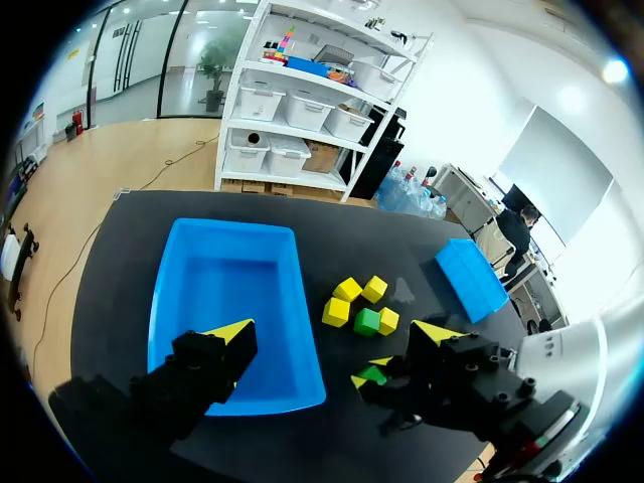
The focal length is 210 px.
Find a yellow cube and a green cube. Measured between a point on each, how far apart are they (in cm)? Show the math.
Yellow cube: at (336, 309), depth ≈ 29.0 cm
Green cube: at (367, 319), depth ≈ 29.7 cm
Gap across the image ≈ 5.0 cm
Depth gap = 29.7 - 29.0 = 0.7 cm
Total distance = sqrt(gap across the image^2 + depth gap^2) = sqrt(5.0^2 + 0.7^2) = 5.0 cm
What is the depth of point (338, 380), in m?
0.24
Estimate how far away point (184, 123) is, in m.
1.88
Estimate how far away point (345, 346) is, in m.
0.28
